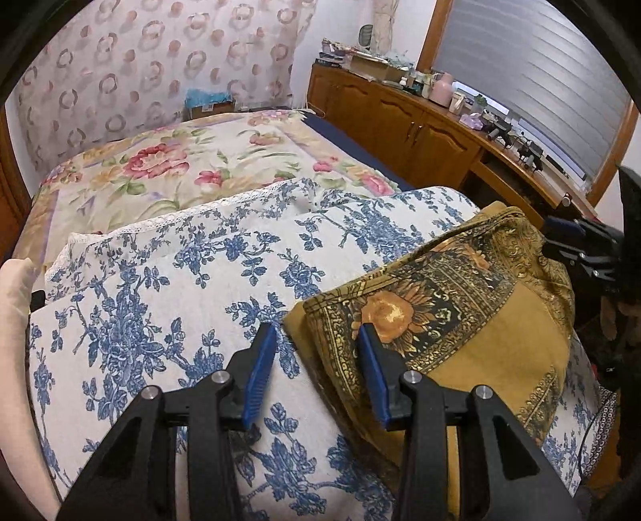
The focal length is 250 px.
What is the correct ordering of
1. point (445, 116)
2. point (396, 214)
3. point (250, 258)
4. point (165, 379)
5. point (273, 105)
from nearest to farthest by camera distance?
point (165, 379), point (250, 258), point (396, 214), point (445, 116), point (273, 105)

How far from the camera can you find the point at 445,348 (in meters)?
0.119

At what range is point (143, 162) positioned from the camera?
2.262 ft

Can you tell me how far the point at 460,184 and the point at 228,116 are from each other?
1223mm

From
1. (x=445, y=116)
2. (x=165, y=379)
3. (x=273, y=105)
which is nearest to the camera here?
(x=165, y=379)

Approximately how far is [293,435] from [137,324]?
12.2cm

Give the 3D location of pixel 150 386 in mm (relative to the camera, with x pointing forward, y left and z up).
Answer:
(65, 59, -43)

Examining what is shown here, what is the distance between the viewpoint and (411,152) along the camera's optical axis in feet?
4.048

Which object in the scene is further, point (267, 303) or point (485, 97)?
point (485, 97)

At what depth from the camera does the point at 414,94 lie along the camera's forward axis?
4.034 ft

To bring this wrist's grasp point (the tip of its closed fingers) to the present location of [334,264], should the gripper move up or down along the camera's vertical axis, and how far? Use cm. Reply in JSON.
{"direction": "up", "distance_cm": 3.5}

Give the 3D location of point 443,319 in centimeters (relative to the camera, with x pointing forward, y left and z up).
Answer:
(13.0, -7.4, -3.2)

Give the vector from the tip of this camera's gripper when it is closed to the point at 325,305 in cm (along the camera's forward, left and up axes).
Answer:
(0.8, -0.5, 1.2)

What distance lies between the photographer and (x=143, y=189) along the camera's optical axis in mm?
594

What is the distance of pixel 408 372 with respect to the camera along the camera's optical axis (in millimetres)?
76

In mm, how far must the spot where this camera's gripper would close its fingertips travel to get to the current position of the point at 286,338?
27

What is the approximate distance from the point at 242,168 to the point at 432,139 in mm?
1000

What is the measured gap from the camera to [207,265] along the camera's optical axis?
0.567ft

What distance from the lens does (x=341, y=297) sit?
0.141 metres

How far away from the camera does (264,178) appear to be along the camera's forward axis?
2.286 feet

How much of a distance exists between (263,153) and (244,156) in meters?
0.070

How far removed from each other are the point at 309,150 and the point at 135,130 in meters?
1.372

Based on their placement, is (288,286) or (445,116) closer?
(288,286)

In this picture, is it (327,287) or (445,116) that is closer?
(327,287)

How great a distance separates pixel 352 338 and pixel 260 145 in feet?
2.975

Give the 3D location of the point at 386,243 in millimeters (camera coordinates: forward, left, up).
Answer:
(223, -64, 20)

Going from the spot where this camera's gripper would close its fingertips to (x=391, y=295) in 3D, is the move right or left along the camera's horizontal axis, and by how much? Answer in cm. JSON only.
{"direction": "right", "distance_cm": 4.5}
